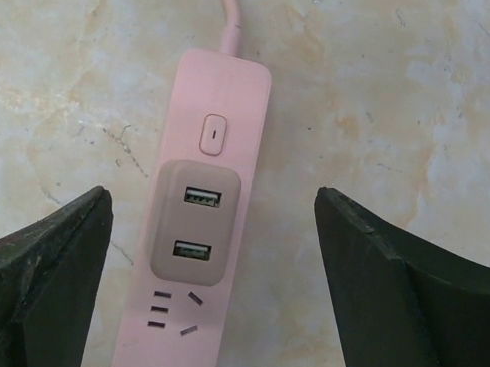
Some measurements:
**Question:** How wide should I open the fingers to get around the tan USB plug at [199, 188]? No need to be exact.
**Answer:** about 3 cm

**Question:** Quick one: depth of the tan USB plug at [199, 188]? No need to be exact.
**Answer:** about 18 cm

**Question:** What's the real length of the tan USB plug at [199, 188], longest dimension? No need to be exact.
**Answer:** about 5 cm

